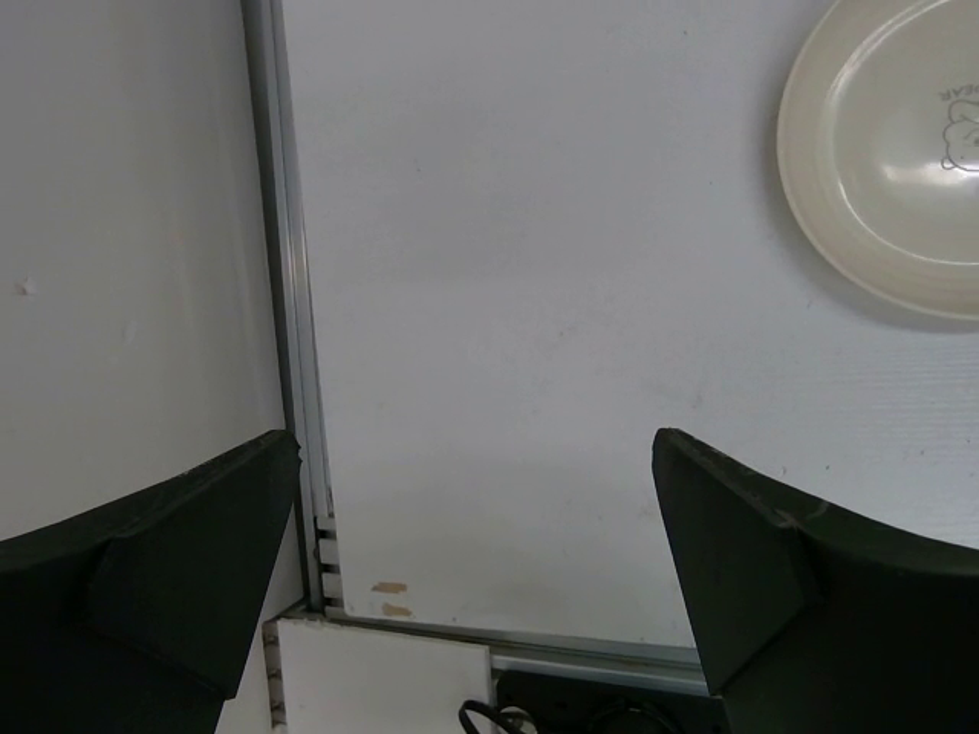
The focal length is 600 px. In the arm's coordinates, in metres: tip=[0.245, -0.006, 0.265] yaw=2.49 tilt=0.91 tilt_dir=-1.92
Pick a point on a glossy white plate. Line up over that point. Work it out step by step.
Glossy white plate: pixel (878, 118)
Spot straight below the gripper: (629, 387)
Gap right in the picture ≈ 0.134 m
Gap up in the picture ≈ 0.146 m
Picture right, in the arm's axes = (cos(yaw), sin(yaw)) = (cos(2.49), sin(2.49)) = (-0.795, 0.606)
Picture up, in the arm's axes = (-sin(yaw), cos(yaw)) = (-0.606, -0.795)
Move = gap right × picture right + gap up × picture up = 0.134 × (-0.795, 0.606) + 0.146 × (-0.606, -0.795) = (-0.195, -0.035) m
New position = tip + move = (0.245, -0.006) + (-0.195, -0.035) = (0.050, -0.041) m
Distance to move = √((-0.195)² + (-0.035)²) = 0.198 m
Lined up already (within 0.02 m)? 0.198 ≥ 0.02, so no
